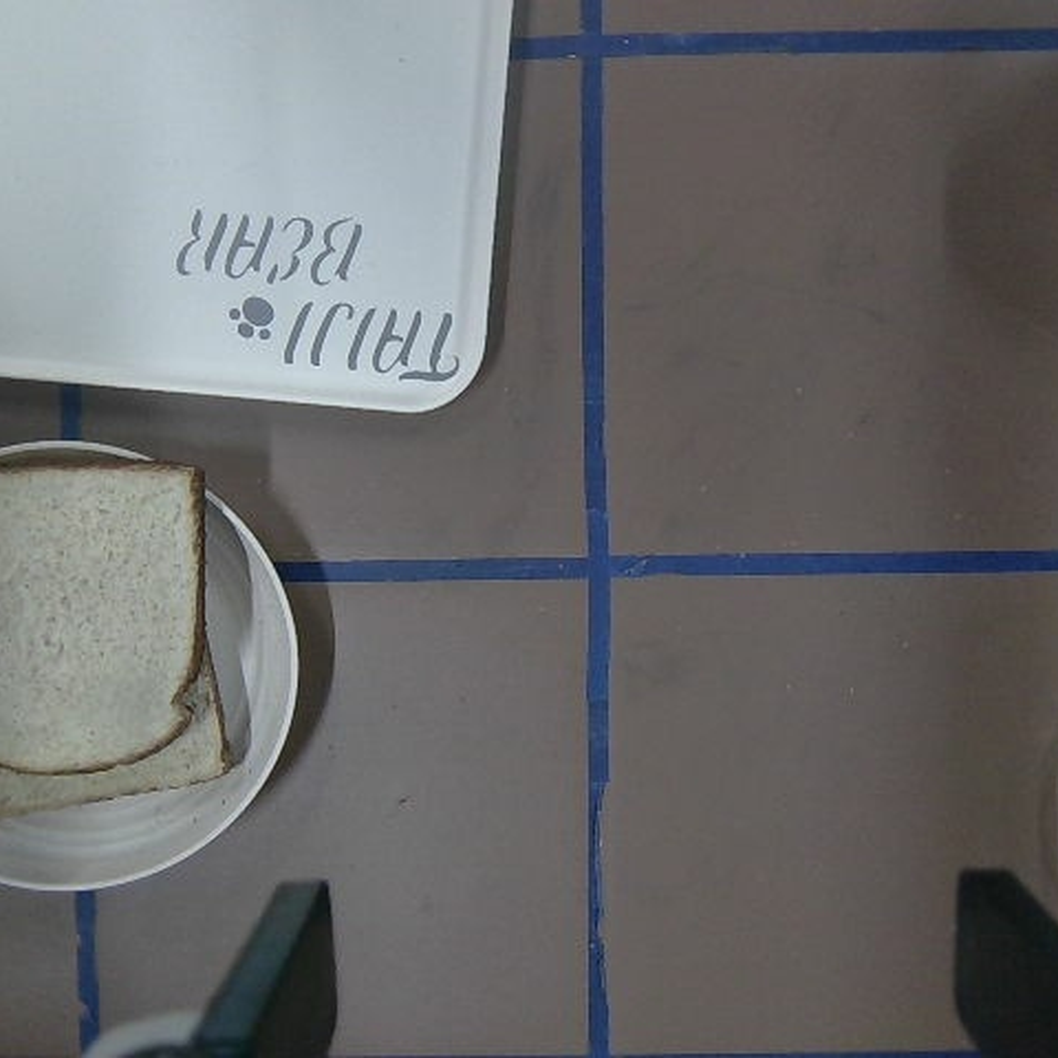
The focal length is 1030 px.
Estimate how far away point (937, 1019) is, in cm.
48.5
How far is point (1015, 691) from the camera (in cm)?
47.7
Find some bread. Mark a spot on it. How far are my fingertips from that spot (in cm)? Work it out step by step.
Where the fingertips would meet: at (637, 898), depth ~ 16.0 cm
Bread: at (69, 567), depth ~ 43.0 cm
Forward = object depth - fingertip depth = 43.0 - 16.0 = 27.0 cm
Right of the fingertips ~ -21.9 cm
Down from the fingertips ~ -4.2 cm
Total distance = sqrt(forward**2 + right**2 + down**2) = sqrt(27.0**2 + (-21.9)**2 + (-4.2)**2) = 35.0 cm
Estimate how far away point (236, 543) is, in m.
0.47
